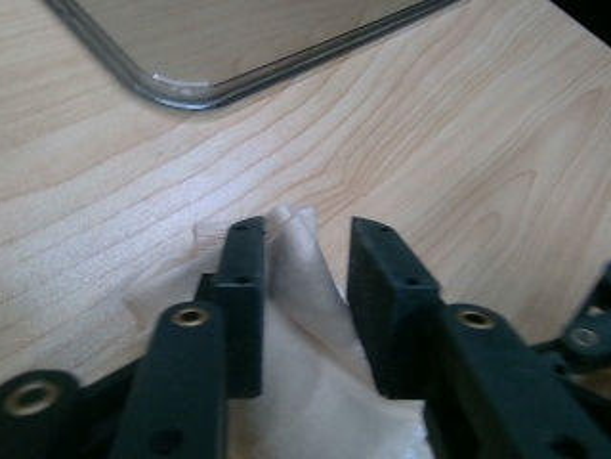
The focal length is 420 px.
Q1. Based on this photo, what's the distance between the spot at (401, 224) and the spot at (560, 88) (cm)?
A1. Approximately 20.6 centimeters

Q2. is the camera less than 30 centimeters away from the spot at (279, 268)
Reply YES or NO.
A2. YES

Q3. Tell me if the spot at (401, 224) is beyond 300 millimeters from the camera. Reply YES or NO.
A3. NO

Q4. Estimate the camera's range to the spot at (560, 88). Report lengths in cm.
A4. Approximately 30.0 centimeters

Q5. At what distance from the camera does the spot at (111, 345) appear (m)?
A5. Approximately 0.110 meters

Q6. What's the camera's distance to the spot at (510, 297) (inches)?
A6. Approximately 7.0 inches

